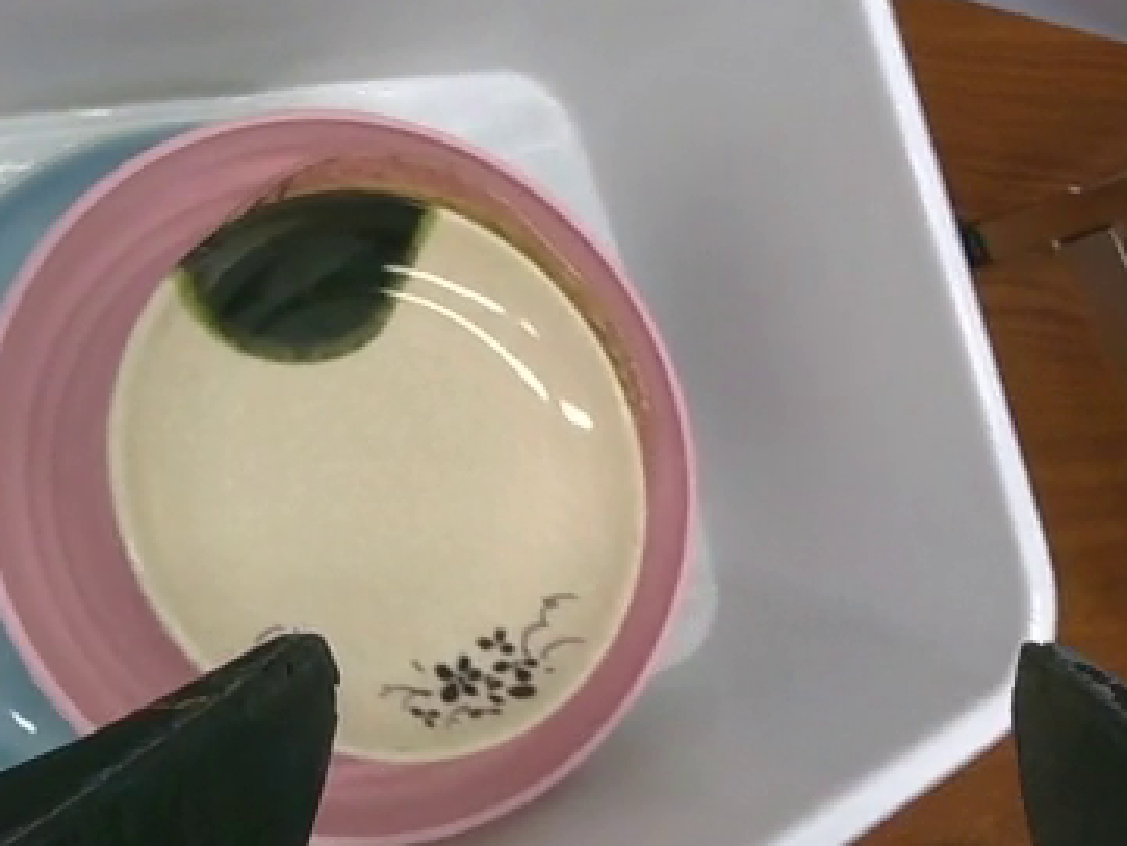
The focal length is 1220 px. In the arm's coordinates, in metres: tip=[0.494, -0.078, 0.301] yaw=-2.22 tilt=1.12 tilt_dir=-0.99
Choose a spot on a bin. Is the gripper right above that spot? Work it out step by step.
Bin: at (813, 260)
Where the gripper would land: (256, 664)
Gap right in the image ~ 0.161 m
Gap up in the image ~ 0.130 m
Image right, in the arm's axes = (cos(yaw), sin(yaw)) = (cos(-2.22), sin(-2.22)) = (-0.605, -0.797)
Image up, in the arm's axes = (-sin(yaw), cos(yaw)) = (0.797, -0.605)
Move = gap right * image right + gap up * image up = 0.161 * (-0.605, -0.797) + 0.130 * (0.797, -0.605) = (0.006, -0.207) m
New position = tip + move = (0.494, -0.078) + (0.006, -0.207) = (0.500, -0.285) m
Length of the move = sqrt(0.006**2 + (-0.207)**2) = 0.207 m
Lined up (within 0.02 m)? 0.207 >= 0.02, so no
